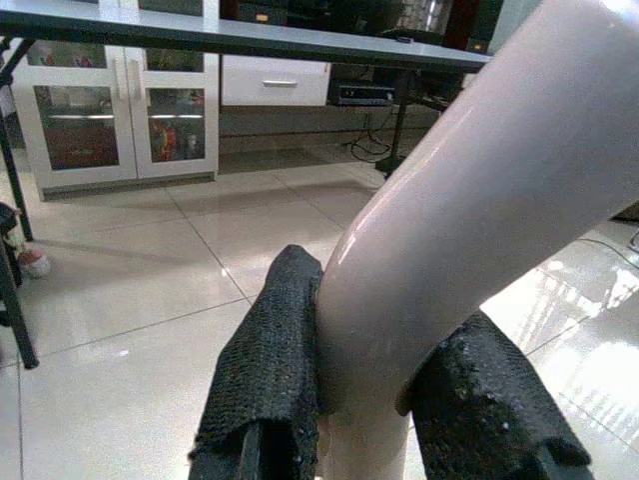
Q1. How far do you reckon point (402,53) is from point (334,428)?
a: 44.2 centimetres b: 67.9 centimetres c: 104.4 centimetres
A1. c

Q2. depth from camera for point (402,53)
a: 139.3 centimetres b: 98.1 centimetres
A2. b

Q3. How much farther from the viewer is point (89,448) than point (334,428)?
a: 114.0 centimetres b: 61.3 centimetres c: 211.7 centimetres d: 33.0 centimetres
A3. b

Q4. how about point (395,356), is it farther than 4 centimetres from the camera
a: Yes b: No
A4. a

